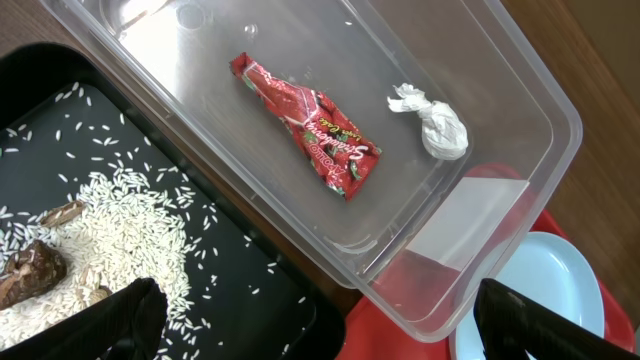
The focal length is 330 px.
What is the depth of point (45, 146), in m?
0.211
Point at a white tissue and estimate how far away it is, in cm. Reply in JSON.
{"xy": [445, 141], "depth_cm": 26.9}
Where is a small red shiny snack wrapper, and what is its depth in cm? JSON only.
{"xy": [341, 151], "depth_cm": 26.0}
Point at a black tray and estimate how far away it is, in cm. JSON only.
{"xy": [263, 321], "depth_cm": 24.8}
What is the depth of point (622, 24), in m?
0.379
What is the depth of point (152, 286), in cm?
9.0
